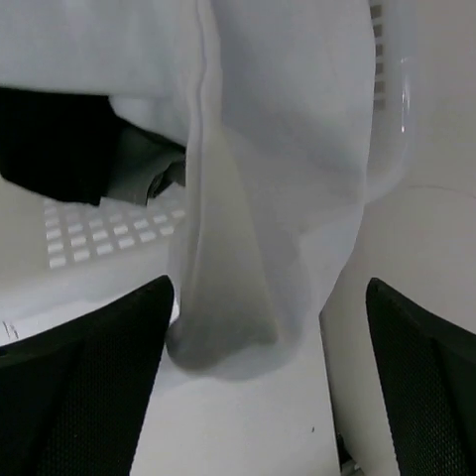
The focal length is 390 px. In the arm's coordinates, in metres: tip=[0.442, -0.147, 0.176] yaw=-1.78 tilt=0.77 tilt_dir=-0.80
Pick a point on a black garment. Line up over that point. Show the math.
Black garment: at (47, 139)
Where the gripper would land: (268, 285)
Error right in the image ≈ -0.071 m
Error up in the image ≈ 0.054 m
Image right, in the arm's axes = (cos(yaw), sin(yaw)) = (cos(-1.78), sin(-1.78)) = (-0.208, -0.978)
Image up, in the arm's axes = (-sin(yaw), cos(yaw)) = (0.978, -0.208)
Move = error right × image right + error up × image up = -0.071 × (-0.208, -0.978) + 0.054 × (0.978, -0.208) = (0.068, 0.058) m
Target = tip + move = (0.442, -0.147) + (0.068, 0.058) = (0.510, -0.089) m
Length of the move = √(0.068² + 0.058²) = 0.089 m
Lined up to begin with (within 0.02 m)? 0.089 ≥ 0.02, so no
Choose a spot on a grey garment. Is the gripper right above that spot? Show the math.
Grey garment: at (141, 165)
Where the gripper would land: (268, 285)
Error right in the image ≈ -0.027 m
Error up in the image ≈ 0.039 m
Image right, in the arm's axes = (cos(yaw), sin(yaw)) = (cos(-1.78), sin(-1.78)) = (-0.208, -0.978)
Image up, in the arm's axes = (-sin(yaw), cos(yaw)) = (0.978, -0.208)
Move = error right × image right + error up × image up = -0.027 × (-0.208, -0.978) + 0.039 × (0.978, -0.208) = (0.044, 0.018) m
Target = tip + move = (0.442, -0.147) + (0.044, 0.018) = (0.486, -0.129) m
Length of the move = √(0.044² + 0.018²) = 0.048 m
Lined up (within 0.02 m)? 0.048 ≥ 0.02, so no
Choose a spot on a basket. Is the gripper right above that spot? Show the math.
Basket: at (66, 239)
Where the gripper would land: (268, 285)
Error right in the image ≈ -0.068 m
Error up in the image ≈ 0.007 m
Image right, in the arm's axes = (cos(yaw), sin(yaw)) = (cos(-1.78), sin(-1.78)) = (-0.208, -0.978)
Image up, in the arm's axes = (-sin(yaw), cos(yaw)) = (0.978, -0.208)
Move = error right × image right + error up × image up = -0.068 × (-0.208, -0.978) + 0.007 × (0.978, -0.208) = (0.021, 0.065) m
Target = tip + move = (0.442, -0.147) + (0.021, 0.065) = (0.463, -0.082) m
Length of the move = √(0.021² + 0.065²) = 0.068 m
Lined up (within 0.02 m)? 0.068 ≥ 0.02, so no
